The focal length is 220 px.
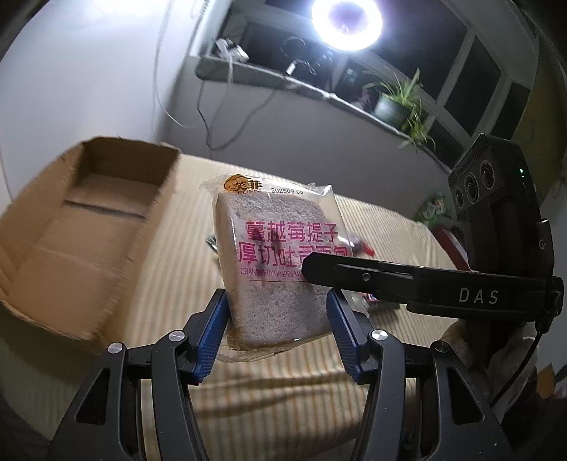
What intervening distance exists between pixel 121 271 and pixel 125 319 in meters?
0.062

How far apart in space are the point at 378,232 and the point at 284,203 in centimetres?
33.6

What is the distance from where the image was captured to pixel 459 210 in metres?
0.136

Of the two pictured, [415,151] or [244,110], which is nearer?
[244,110]

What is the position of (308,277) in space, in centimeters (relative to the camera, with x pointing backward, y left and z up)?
(-12.5, -1.5, -2.7)

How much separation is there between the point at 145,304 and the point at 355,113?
0.784 metres

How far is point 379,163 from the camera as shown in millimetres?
797

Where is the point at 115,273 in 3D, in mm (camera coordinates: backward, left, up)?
(-165, 162, -41)

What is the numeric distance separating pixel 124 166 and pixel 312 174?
0.662 meters

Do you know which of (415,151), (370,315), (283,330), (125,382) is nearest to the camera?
(125,382)

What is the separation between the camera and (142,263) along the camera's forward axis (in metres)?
0.174

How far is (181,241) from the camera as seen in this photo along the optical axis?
0.759 ft

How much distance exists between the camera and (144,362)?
58mm

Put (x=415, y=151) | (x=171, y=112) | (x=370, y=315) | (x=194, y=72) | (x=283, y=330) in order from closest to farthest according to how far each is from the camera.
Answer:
(x=283, y=330), (x=370, y=315), (x=194, y=72), (x=171, y=112), (x=415, y=151)

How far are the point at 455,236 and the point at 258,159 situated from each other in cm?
109.5

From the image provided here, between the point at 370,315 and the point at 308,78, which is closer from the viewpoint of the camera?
the point at 370,315

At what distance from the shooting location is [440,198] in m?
0.893

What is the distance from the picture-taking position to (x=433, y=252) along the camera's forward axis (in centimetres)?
46.6

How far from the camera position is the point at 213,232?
0.263 metres

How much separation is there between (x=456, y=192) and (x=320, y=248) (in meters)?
0.126

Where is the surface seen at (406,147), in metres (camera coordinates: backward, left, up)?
(-0.756, -0.504, 0.340)

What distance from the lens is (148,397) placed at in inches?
4.12

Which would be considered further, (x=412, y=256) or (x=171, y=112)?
(x=171, y=112)
